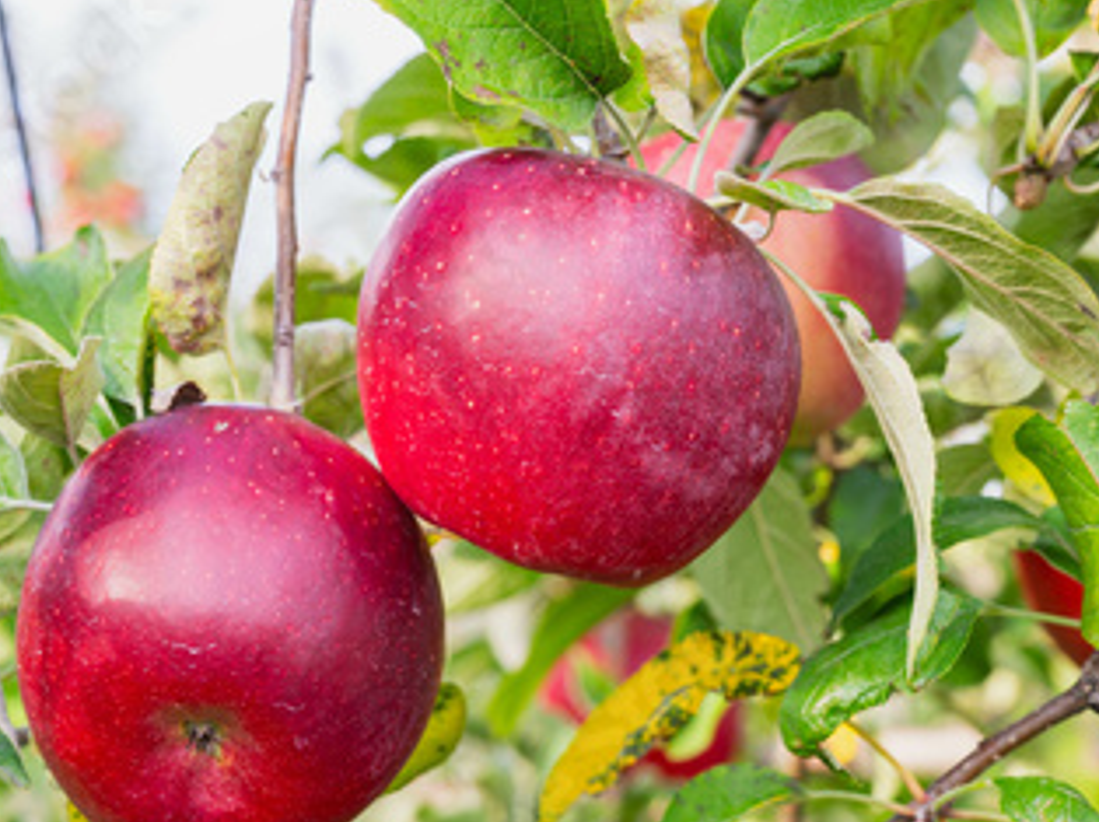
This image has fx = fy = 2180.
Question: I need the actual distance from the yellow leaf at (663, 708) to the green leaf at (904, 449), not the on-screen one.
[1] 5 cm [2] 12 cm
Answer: 2

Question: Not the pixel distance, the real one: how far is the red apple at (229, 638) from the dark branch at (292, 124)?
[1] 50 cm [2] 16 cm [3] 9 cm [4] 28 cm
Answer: 3

